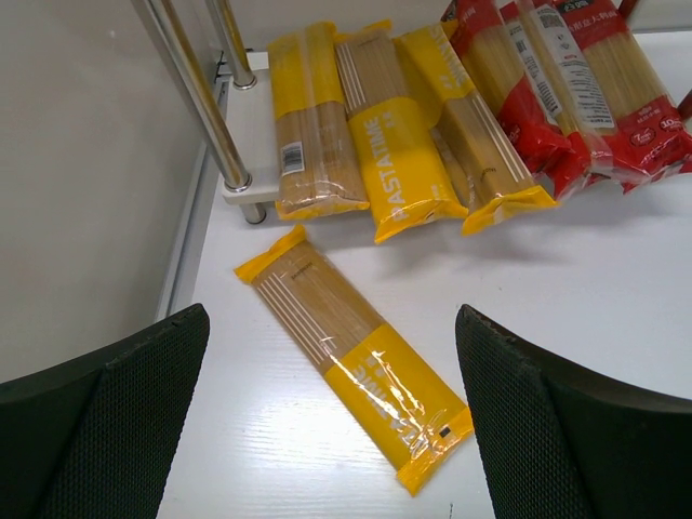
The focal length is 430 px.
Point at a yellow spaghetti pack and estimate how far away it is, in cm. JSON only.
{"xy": [412, 415], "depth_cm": 37.0}
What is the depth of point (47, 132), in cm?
35.4
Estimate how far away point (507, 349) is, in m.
0.100
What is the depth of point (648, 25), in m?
0.618
